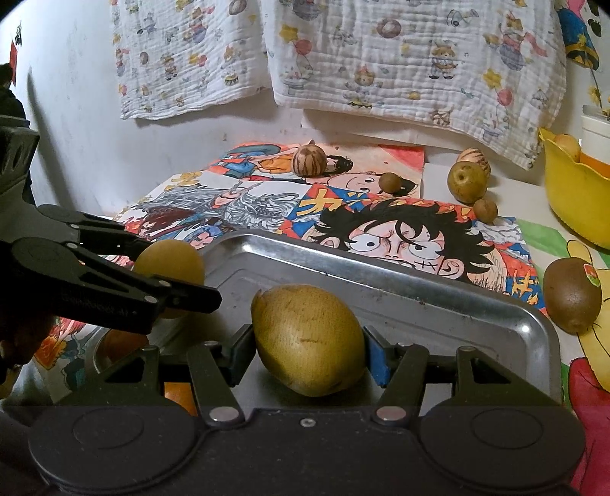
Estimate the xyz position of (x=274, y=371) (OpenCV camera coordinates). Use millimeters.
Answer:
(-15, 46, 117)

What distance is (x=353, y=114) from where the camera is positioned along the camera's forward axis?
0.40 meters

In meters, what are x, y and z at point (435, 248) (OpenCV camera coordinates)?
(0.119, -0.014, 0.250)

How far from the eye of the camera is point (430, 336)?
0.571 ft

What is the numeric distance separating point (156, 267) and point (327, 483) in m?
0.17

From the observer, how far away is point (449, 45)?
0.906 feet

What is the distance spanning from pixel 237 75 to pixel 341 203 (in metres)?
0.32

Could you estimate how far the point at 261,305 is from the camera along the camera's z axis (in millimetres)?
134

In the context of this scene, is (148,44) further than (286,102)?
Yes

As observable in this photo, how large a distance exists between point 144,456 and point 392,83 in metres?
0.46

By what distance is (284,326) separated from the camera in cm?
11.8

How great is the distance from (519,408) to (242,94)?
0.55 m

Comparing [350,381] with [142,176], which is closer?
[350,381]

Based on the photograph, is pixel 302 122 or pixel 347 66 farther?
pixel 302 122

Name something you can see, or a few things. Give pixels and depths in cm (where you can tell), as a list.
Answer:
- striped round fruit (309, 160): 38.3 cm
- yellow bowl (572, 202)
- speckled yellow-green pear (309, 340): 11.2 cm
- orange fruit (114, 343): 15.9 cm
- kiwi (572, 300)
- tray (419, 290): 19.9 cm

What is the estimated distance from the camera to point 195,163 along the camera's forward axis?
0.64 m

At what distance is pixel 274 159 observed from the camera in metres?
0.47

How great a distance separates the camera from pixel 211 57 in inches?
16.96
